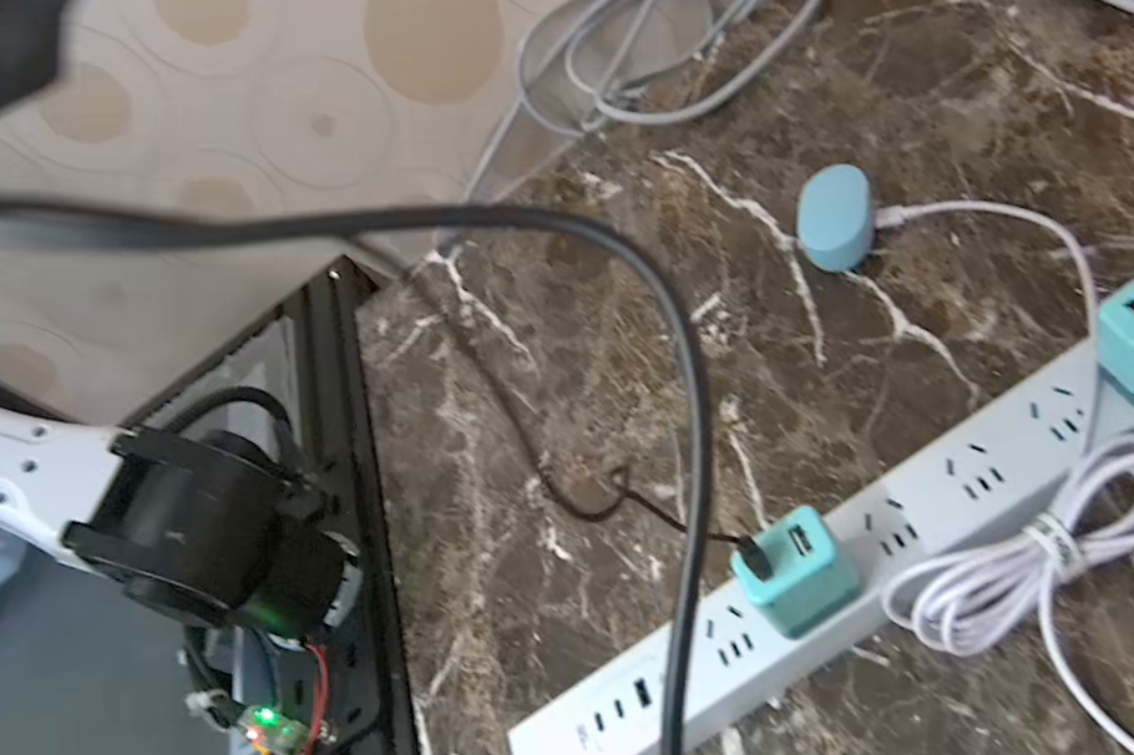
Looking from the camera, where would a wedge on the power strip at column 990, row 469 stop it from drifting sideways into the teal adapter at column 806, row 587, left or right?

left

Someone faces the lens and wants the teal adapter. Starting from the power strip, which way should they reach, their right or left?

right

A curtain is raised over the photo from its bottom edge. Which of the teal adapter or the power strip gets covered first?

the teal adapter

After rotating the image 180 degrees, would the teal adapter be shown higher than the power strip?

yes

